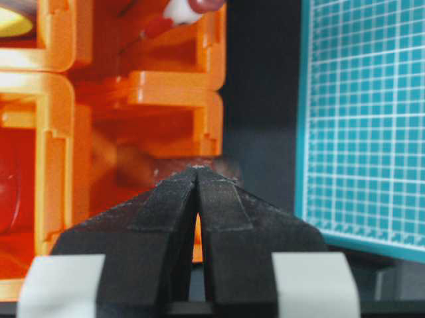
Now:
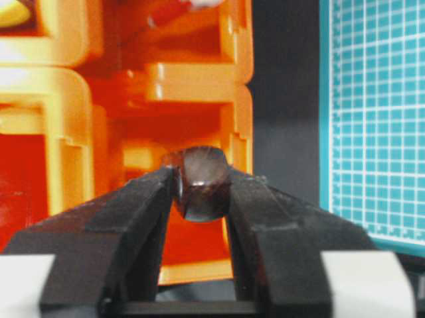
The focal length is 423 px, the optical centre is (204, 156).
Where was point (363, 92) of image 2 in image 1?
[336, 102]
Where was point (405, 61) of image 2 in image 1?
[373, 76]
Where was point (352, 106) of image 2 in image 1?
[327, 115]
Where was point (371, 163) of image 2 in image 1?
[341, 167]
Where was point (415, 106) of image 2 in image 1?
[380, 116]
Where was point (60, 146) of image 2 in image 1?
[47, 138]
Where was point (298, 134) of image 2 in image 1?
[279, 138]
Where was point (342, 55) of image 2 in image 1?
[320, 68]
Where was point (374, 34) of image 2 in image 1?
[347, 49]
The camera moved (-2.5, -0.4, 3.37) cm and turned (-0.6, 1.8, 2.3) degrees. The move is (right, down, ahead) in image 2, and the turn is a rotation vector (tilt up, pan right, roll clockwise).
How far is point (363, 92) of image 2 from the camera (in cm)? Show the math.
Match in image 1: (336, 102)
Lens distortion: small
Corrected for the turn = (336, 102) rotated by (0.6, -1.8, -2.3) degrees = (319, 93)
Disparity in x = 319 - 363 = -44 px
Pixels from centre = 319 - 204 = 115 px
Depth = (focal length * move right - pixels from centre * move ahead) / disparity = (423 * (-2.5) - 115 * 3.37) / (-44) = (-1057.5 - 387.55) / (-44) = -1445.05 / (-44) = 32.8 cm
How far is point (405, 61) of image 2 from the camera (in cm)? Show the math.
Match in image 1: (373, 76)
Lens distortion: small
Corrected for the turn = (373, 76) rotated by (0.6, -1.8, -2.3) degrees = (355, 66)
Disparity in x = 355 - 405 = -50 px
Pixels from centre = 355 - 204 = 151 px
Depth = (focal length * move right - pixels from centre * move ahead) / disparity = (423 * (-2.5) - 151 * 3.37) / (-50) = (-1057.5 - 508.87) / (-50) = -1566.37 / (-50) = 31.3 cm
